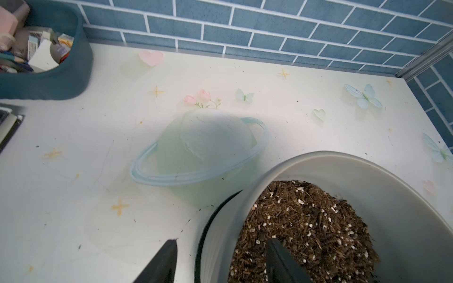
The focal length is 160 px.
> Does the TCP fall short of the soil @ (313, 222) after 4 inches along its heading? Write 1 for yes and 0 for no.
0
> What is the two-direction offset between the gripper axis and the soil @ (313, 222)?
3.9 inches to the right, 2.0 inches down.
